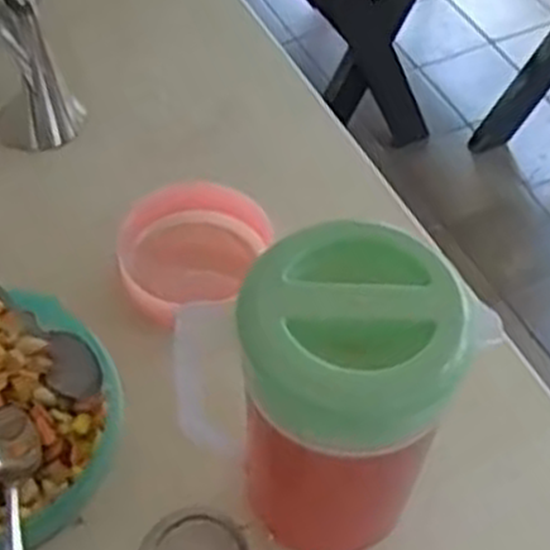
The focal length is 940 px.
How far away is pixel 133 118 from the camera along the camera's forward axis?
910 millimetres

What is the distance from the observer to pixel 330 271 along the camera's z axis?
517mm

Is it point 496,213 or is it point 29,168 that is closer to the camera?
point 29,168

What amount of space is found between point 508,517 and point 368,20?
1223 millimetres

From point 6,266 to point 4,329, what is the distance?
23.2 centimetres

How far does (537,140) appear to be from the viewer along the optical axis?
6.786 ft

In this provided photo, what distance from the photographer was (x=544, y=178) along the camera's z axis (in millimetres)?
2034

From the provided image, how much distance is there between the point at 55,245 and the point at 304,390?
470 mm

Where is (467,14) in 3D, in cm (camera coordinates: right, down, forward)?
(50.0, -67.7, 239.9)

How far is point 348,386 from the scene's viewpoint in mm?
488

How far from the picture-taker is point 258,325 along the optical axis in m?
0.493

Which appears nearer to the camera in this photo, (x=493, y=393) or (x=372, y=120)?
(x=493, y=393)

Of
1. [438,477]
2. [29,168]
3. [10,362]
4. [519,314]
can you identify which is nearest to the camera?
[10,362]

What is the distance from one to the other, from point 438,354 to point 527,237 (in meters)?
1.534

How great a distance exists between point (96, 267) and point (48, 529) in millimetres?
351

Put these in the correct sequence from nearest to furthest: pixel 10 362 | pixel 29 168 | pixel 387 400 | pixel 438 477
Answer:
pixel 387 400 < pixel 10 362 < pixel 438 477 < pixel 29 168

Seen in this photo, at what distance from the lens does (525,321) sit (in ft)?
5.936

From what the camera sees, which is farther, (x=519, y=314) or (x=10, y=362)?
(x=519, y=314)

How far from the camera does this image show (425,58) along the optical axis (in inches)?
88.48

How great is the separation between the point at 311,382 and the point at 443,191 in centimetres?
154.4

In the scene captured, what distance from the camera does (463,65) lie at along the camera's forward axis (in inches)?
88.33

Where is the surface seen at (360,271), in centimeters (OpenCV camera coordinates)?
(4.7, -0.2, 51.7)

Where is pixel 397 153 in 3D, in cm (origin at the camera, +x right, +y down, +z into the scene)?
(27.0, -26.8, 205.2)
